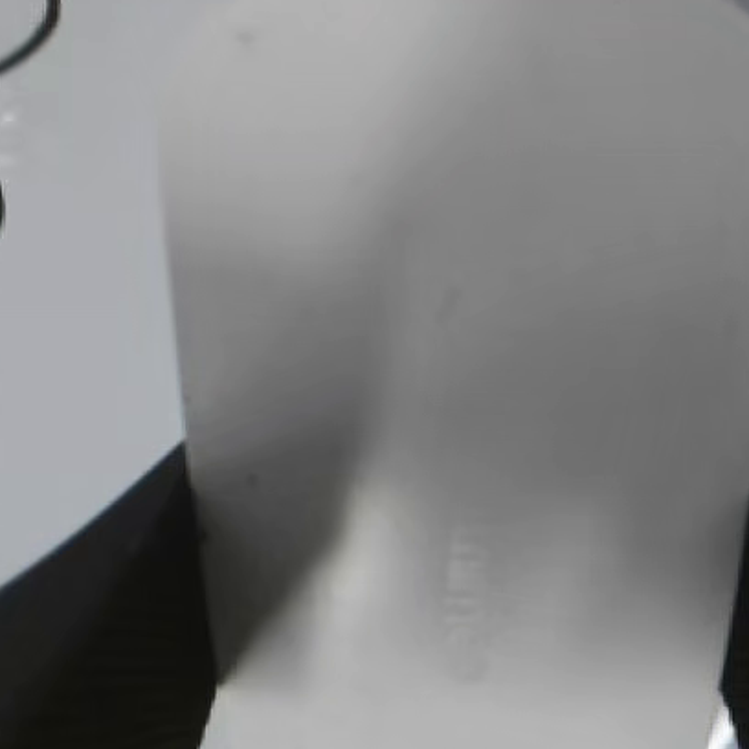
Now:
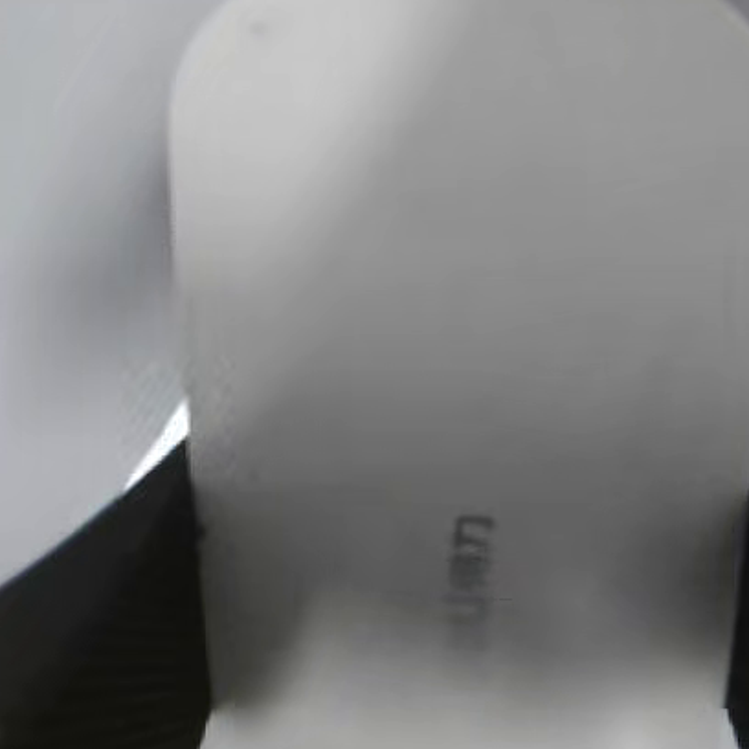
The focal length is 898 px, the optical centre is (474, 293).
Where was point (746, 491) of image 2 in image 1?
on the gripper
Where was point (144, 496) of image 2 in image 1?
on the gripper
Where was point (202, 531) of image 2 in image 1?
on the gripper
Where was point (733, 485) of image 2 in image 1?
on the gripper
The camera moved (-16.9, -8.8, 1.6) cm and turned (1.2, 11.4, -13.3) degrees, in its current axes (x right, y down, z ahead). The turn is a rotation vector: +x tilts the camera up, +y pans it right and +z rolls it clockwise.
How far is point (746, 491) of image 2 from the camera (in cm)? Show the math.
Match in image 1: it moves with the camera, so can't triangulate
Depth ≈ 10.0 cm
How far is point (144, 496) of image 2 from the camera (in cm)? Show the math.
Match in image 1: it moves with the camera, so can't triangulate
Depth ≈ 9.6 cm
